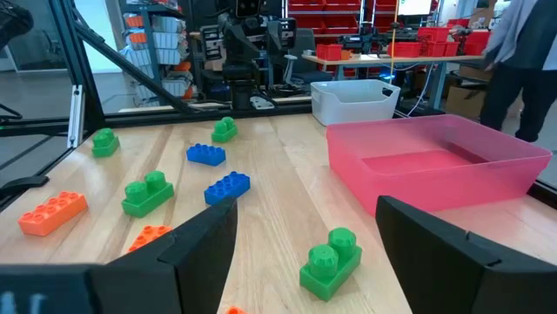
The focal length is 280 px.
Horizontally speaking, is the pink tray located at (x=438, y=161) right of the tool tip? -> Yes.
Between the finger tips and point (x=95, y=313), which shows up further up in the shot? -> The finger tips.
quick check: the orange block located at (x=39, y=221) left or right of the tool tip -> left
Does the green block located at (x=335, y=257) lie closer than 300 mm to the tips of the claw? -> Yes.
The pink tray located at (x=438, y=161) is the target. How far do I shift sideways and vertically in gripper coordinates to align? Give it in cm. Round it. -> 26 to the right, then 12 down
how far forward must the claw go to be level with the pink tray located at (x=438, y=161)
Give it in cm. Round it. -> 35
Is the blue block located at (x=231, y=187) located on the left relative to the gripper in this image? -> Yes.
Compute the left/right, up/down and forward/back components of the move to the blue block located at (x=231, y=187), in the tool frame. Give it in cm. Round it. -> 7 to the left, then 11 down, then 24 forward
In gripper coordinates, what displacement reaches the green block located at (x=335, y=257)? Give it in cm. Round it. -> 4 to the right, then 11 down, then 10 forward
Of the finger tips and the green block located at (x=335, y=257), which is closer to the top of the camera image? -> The finger tips.
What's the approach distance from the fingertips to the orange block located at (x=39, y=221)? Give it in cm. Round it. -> 17
